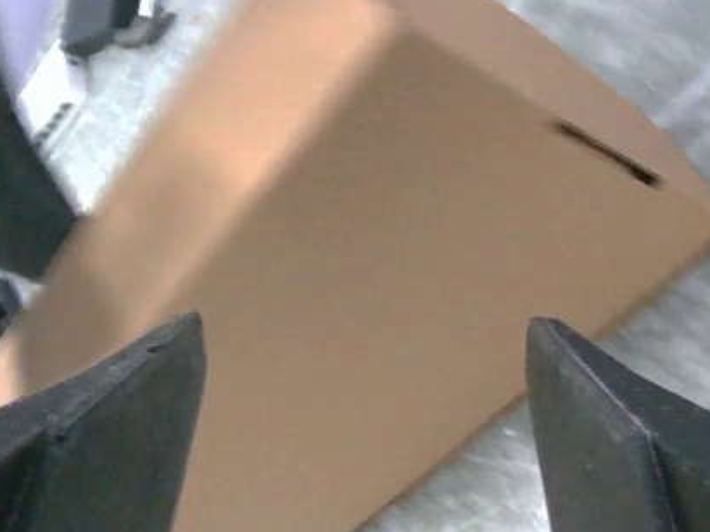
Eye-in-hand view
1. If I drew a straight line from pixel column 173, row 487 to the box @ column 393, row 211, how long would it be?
9.1 cm
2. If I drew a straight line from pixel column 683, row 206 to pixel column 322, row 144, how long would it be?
14.2 cm
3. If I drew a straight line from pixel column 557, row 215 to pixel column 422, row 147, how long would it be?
6.4 cm
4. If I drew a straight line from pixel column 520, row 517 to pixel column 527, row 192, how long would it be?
17.5 cm
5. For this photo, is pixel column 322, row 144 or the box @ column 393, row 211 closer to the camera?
pixel column 322, row 144
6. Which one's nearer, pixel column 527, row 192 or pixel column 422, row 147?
pixel column 422, row 147
